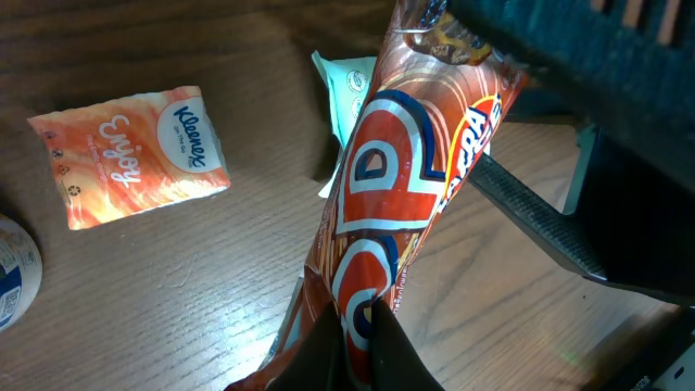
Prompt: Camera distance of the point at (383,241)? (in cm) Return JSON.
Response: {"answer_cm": 7.5}

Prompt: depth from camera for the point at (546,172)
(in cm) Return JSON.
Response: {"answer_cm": 29.6}

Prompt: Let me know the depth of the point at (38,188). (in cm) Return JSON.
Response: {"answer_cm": 17.2}

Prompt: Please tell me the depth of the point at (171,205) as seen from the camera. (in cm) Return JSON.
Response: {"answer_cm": 19.4}

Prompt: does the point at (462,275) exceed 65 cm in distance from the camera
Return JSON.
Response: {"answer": false}

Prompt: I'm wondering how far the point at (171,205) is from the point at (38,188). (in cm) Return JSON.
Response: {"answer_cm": 6.0}

